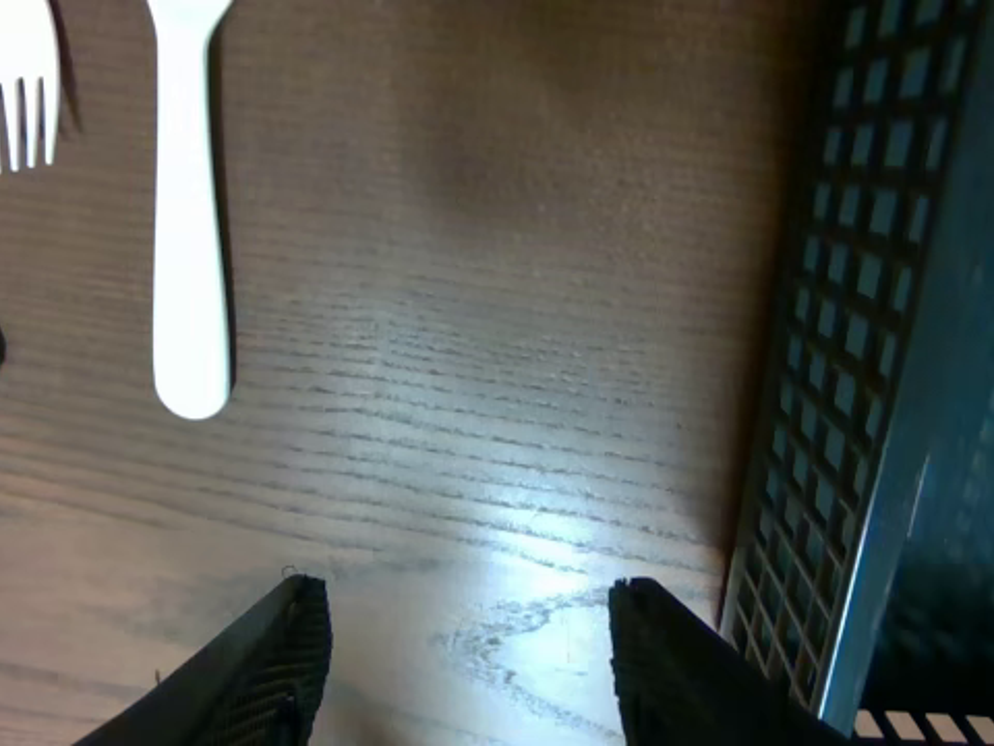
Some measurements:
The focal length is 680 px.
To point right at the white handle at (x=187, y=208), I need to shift 3 inches left and 1 inch up.
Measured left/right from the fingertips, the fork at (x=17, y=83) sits 5 inches left.
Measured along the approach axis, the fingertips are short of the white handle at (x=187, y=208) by 4 inches.
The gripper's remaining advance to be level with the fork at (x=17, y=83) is 5 inches.
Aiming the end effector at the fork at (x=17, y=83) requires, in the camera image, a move up.
